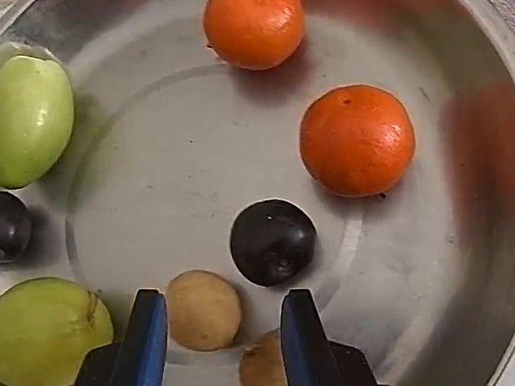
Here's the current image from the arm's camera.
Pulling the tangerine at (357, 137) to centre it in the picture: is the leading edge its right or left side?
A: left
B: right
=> A: left
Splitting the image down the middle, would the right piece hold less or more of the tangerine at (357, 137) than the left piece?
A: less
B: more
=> B: more
